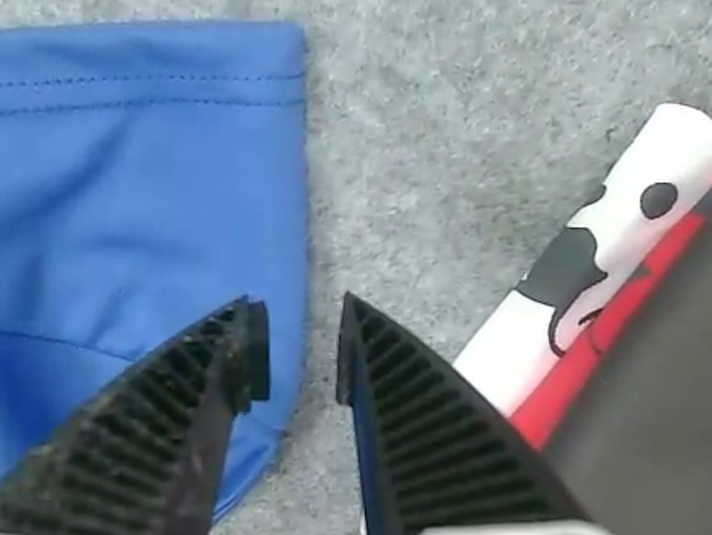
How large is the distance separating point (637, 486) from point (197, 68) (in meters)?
0.136

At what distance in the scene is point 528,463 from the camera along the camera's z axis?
95mm

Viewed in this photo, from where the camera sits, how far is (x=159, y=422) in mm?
99

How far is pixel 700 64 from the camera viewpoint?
0.183 meters

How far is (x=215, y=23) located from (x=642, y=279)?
0.388 feet

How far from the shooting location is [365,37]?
0.565 ft

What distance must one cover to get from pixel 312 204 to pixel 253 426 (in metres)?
0.065

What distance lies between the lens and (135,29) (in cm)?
16.4

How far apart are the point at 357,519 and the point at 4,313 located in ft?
0.395

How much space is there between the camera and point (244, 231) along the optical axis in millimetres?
185

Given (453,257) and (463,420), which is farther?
(453,257)

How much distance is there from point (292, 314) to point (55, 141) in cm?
7.4

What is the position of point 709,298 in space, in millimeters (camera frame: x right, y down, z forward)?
(75, 6, 162)

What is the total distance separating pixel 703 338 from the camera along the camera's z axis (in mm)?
162

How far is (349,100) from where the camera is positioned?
0.583ft

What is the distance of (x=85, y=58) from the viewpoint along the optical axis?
0.165 meters

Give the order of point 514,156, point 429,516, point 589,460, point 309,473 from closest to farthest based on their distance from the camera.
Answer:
point 429,516
point 589,460
point 514,156
point 309,473

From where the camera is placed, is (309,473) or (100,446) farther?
(309,473)

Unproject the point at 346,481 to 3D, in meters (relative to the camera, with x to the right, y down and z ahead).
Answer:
(-0.003, 0.064, 0.222)

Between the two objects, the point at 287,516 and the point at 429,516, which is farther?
the point at 287,516

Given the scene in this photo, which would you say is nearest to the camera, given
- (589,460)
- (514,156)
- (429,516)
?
(429,516)

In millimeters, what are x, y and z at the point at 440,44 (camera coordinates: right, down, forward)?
(20, -54, 175)
